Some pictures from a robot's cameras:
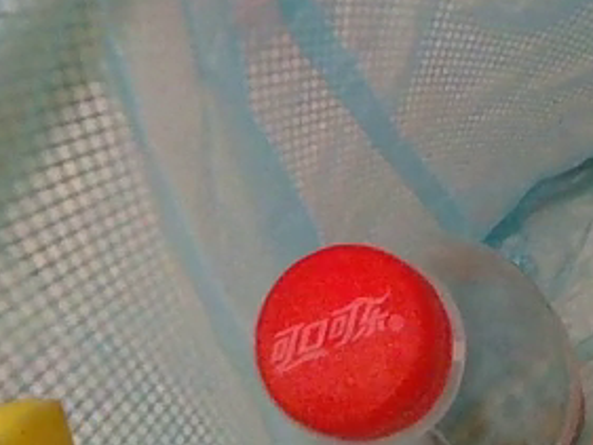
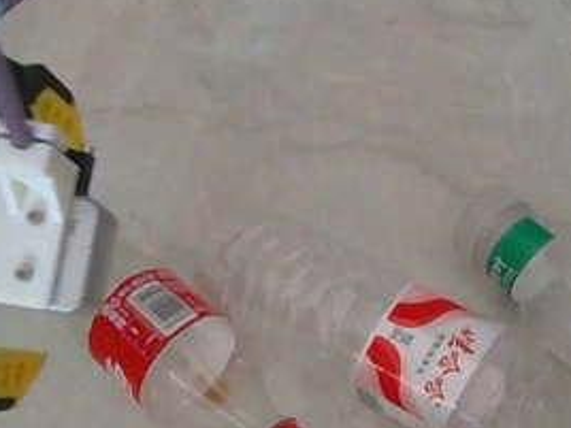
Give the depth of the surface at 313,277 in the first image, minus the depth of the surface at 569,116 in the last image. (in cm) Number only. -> -34.6
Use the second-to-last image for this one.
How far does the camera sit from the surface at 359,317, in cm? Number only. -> 12.5
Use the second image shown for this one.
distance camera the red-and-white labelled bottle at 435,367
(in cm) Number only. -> 35.8
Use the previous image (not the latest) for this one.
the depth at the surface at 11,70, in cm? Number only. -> 12.6
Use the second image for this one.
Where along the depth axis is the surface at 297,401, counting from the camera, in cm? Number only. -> 43.3
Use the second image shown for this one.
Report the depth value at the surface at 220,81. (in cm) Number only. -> 56.0
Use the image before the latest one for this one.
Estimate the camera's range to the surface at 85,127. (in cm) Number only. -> 13.5
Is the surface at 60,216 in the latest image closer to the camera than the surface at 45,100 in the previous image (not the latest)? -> no
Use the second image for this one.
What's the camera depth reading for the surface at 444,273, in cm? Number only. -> 44.7
